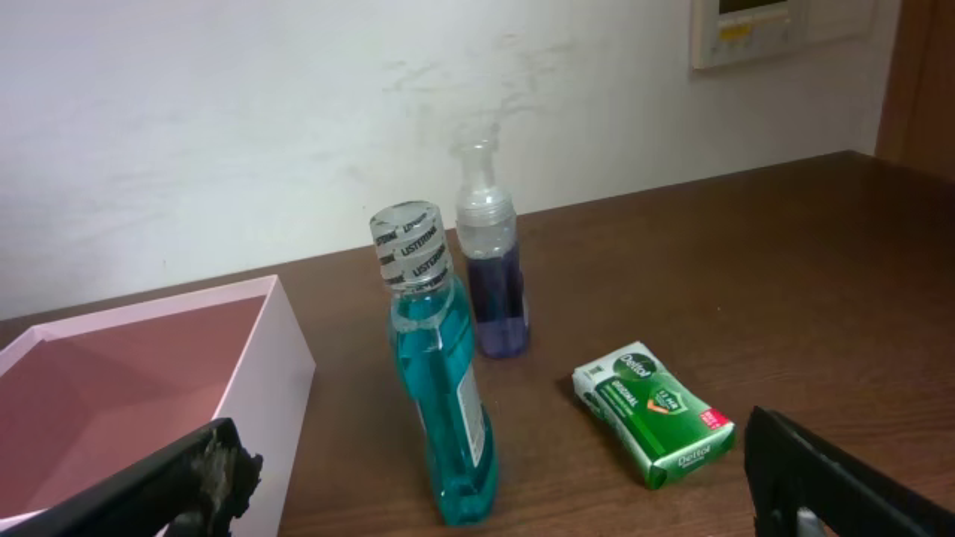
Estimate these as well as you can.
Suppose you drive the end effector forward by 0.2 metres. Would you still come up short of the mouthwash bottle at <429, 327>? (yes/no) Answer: no
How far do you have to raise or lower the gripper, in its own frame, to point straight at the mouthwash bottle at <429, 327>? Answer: down 0.041 metres
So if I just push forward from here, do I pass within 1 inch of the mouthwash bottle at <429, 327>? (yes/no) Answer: no
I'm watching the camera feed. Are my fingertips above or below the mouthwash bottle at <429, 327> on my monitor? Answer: below
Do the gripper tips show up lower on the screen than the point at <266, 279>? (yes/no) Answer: yes
